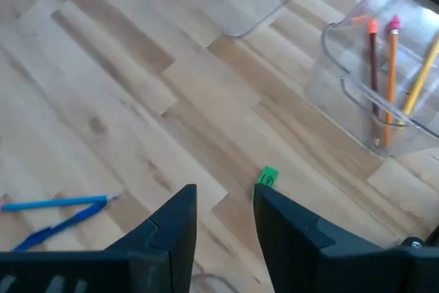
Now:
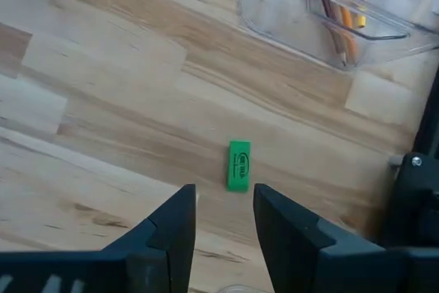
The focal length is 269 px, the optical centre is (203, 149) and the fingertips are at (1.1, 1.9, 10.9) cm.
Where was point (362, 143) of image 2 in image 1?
[373, 214]
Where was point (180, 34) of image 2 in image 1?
[261, 88]
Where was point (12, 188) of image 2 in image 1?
[122, 136]
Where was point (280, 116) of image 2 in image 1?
[309, 165]
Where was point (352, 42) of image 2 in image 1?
[388, 135]
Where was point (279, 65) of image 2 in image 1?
[322, 131]
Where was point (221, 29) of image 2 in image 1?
[290, 94]
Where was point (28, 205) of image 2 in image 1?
[124, 149]
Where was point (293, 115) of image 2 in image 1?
[320, 168]
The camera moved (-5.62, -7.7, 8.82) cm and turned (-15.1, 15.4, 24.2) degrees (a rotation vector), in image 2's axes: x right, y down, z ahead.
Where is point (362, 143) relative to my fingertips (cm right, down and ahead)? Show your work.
Same point in image 1: (373, 214)
Lens distortion: small
With the camera's turn undone = (373, 214) rotated by (15.1, -15.4, -24.2) degrees = (282, 88)
Disparity in x = 282 - 362 = -80 px
Pixels from centre = 282 - 203 = 79 px
Depth = (focal length * move right - pixels from centre * move ahead) / disparity = (269 * (-5.62) - 79 * 8.82) / (-80) = (-1511.78 - 696.78) / (-80) = -2208.56 / (-80) = 27.6 cm
Right of the camera ~ 16.5 cm
Down from the camera ~ -0.7 cm
From the fingertips = (right, down, depth) - fingertips = (16.5, -0.7, 27.6) - (1.1, 1.9, 10.9) = (15.4, -2.6, 16.7) cm
If I closed now, would that point be between the fingertips? no
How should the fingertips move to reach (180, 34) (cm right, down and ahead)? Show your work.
Same point in image 1: (261, 88)
Lens distortion: small
With the camera's turn undone = (261, 88) rotated by (15.1, -15.4, -24.2) degrees = (143, 4)
Disparity in x = 143 - 180 = -37 px
Pixels from centre = 143 - 203 = -60 px
Depth = (focal length * move right - pixels from centre * move ahead) / disparity = (269 * (-5.62) - (-60) * 8.82) / (-37) = (-1511.78 - (-529.2)) / (-37) = -982.58 / (-37) = 26.6 cm
Right of the camera ~ -2.3 cm
Down from the camera ~ -11.5 cm
From the fingertips = (right, down, depth) - fingertips = (-2.3, -11.5, 26.6) - (1.1, 1.9, 10.9) = (-3.4, -13.4, 15.7) cm
If I closed now, would that point be between the fingertips? no
